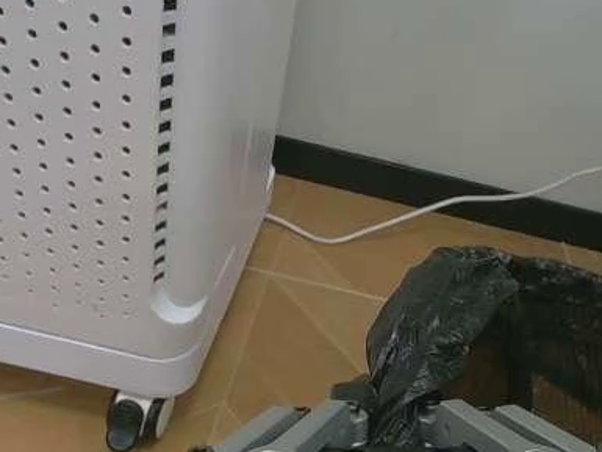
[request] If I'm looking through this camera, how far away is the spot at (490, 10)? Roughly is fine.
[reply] 76 cm
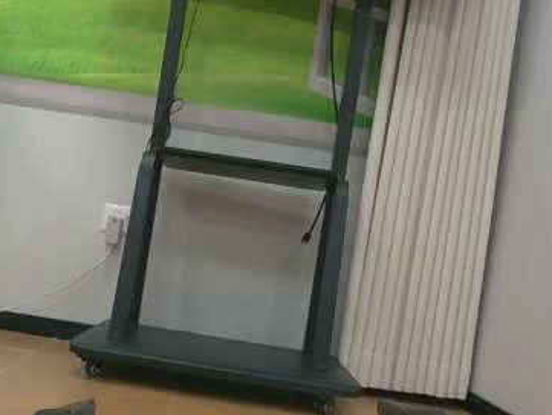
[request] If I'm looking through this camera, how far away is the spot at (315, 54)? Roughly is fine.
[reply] 190 cm
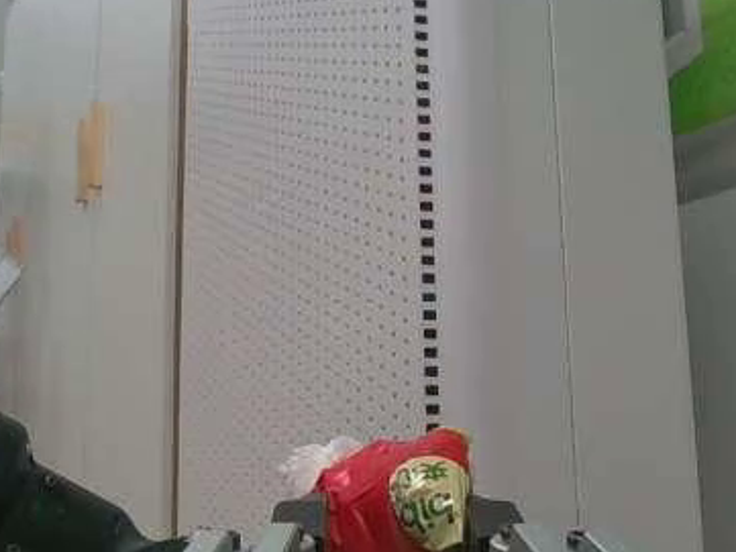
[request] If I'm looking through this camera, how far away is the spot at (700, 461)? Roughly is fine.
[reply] 94 cm
